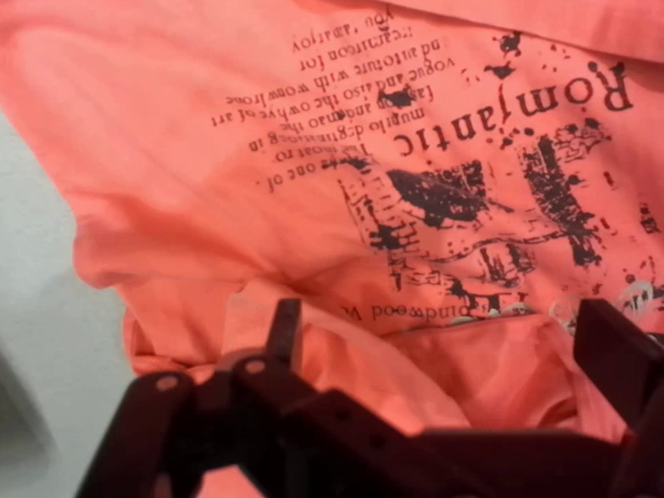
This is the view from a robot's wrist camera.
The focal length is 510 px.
Of the point at (x=40, y=370) and the point at (x=240, y=63), which is a longer way from the camera? Answer in a sentence. Answer: The farther one is the point at (x=40, y=370).
I'd like to know the distance between the point at (x=122, y=306) and the coral-red printed shirt seen at (x=169, y=173). Tell me briefly. Answer: Roughly 8.7 cm in a straight line.
Q: distance between the point at (x=40, y=370) and the point at (x=240, y=63)? Tell me briefly. Answer: Somewhere around 22.6 cm.
How far back from the lens is the coral-red printed shirt seen at (x=169, y=173)? Answer in a sentence. Answer: The coral-red printed shirt seen at (x=169, y=173) sits about 26.0 cm away.
I'd like the distance from the camera to the point at (x=106, y=281). Tell me briefly. Answer: Around 27.3 cm.
Where along the depth axis is the point at (x=122, y=306), counting from the camera? Tell me briefly. Answer: Around 29.2 cm.
Is it more than 30 cm from the camera to the point at (x=389, y=128)? (yes/no) Answer: no
How far away does the point at (x=69, y=168) sit from the point where this was shot? Tell me briefly. Answer: Around 26.5 cm.
